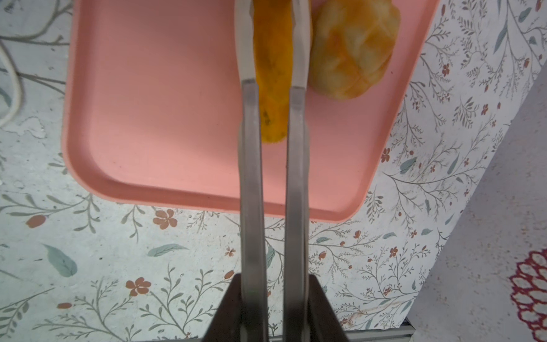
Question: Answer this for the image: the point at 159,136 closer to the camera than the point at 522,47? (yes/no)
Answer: Yes.

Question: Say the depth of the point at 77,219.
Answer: Estimated at 15.3 centimetres.

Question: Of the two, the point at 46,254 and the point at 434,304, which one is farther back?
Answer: The point at 434,304, it's more distant.

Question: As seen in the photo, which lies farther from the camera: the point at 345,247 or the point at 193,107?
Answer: The point at 345,247 lies farther out.

